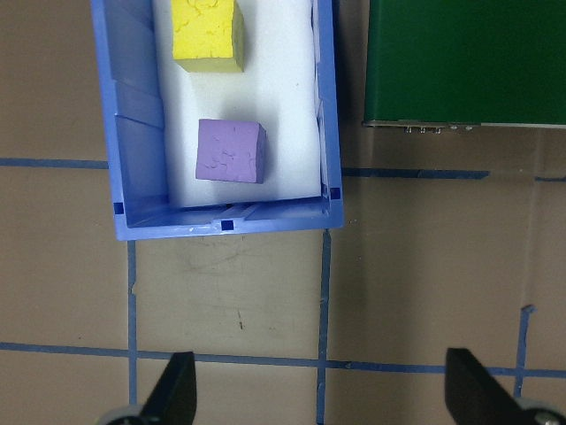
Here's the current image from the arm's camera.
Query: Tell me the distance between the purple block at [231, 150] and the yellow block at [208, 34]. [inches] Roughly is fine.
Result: Around 4 in.
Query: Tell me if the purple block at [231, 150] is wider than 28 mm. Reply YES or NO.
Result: YES.
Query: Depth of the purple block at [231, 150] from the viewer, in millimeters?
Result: Its depth is about 392 mm.
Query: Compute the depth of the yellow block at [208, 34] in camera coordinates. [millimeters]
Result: That's 382 mm.
